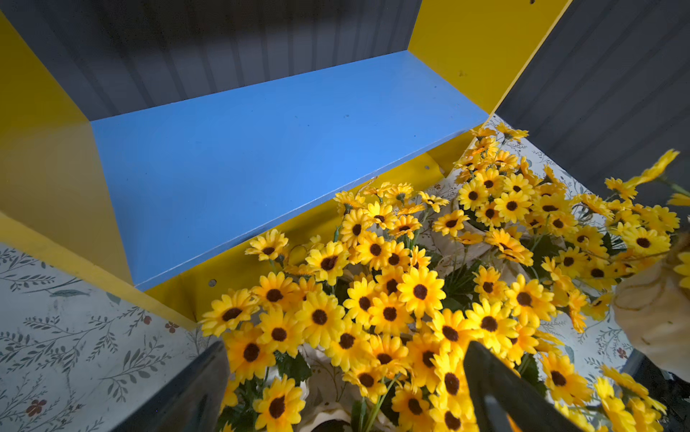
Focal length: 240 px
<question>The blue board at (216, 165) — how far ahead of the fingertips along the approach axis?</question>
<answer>About 189 mm</answer>
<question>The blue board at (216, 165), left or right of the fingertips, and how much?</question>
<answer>136 mm to the left</answer>
